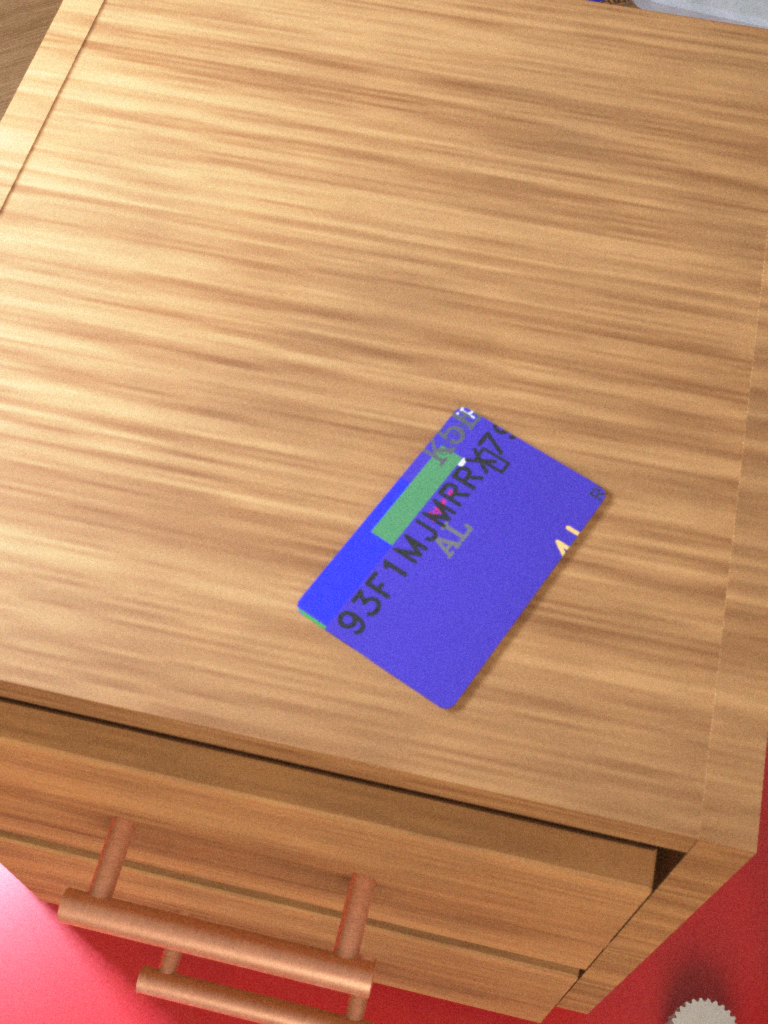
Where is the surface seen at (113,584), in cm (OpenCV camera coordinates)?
(-7.8, 2.1, 37.0)

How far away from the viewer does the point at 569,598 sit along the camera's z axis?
1.208ft

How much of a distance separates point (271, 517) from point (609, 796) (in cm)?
12.6

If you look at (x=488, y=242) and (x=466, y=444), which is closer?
(x=466, y=444)

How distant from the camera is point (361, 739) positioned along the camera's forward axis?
348 mm

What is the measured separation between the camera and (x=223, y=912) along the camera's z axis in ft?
1.72

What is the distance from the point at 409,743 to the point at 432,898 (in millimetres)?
92

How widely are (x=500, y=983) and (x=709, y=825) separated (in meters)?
0.22

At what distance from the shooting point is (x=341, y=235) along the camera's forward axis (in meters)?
0.43

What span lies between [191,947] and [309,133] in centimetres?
27.9

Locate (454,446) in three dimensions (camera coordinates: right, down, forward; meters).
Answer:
(0.022, -0.020, 0.392)

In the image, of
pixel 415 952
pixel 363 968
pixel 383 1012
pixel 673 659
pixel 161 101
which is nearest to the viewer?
pixel 673 659

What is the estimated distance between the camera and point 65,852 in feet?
1.63

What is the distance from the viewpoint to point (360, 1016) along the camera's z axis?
0.52m

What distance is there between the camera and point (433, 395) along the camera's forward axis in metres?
0.40

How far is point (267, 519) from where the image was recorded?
14.98 inches

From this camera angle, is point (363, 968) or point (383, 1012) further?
point (383, 1012)
